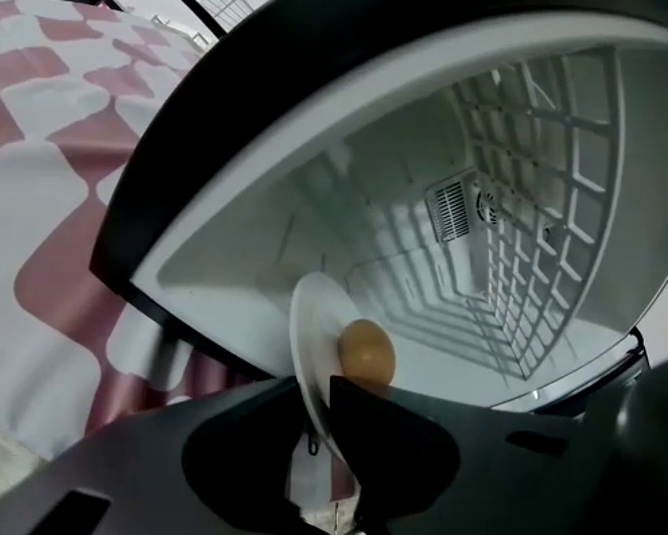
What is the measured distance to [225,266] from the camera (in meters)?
0.107

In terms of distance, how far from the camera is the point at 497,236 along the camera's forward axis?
210 millimetres

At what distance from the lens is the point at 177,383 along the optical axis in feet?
0.308

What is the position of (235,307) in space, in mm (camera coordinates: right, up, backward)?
(-55, -22, -104)

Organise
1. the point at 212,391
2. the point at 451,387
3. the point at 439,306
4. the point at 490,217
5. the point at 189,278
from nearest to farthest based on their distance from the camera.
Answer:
the point at 189,278 → the point at 212,391 → the point at 490,217 → the point at 451,387 → the point at 439,306

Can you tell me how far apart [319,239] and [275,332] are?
154 millimetres

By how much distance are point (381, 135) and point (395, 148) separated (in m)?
0.023

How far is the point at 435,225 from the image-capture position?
28.4 cm

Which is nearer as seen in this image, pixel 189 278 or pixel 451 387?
pixel 189 278

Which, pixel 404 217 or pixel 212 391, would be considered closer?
pixel 212 391

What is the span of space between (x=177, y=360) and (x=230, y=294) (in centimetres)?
6.1

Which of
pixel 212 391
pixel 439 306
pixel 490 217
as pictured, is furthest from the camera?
pixel 439 306

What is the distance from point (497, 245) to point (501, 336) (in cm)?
16.3

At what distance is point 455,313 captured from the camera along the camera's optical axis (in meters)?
0.345

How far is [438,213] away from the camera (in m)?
0.272

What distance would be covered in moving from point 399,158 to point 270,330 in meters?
0.234

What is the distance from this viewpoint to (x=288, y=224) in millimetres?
193

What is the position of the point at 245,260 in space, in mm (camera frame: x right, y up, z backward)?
(-57, 5, -124)

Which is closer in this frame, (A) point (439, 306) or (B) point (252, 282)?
(B) point (252, 282)

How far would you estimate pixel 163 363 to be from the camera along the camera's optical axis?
9.2 cm

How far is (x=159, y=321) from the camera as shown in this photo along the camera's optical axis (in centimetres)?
8.5

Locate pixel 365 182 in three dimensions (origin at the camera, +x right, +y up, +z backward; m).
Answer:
(0.040, 0.106, -0.246)

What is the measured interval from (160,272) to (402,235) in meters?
0.289
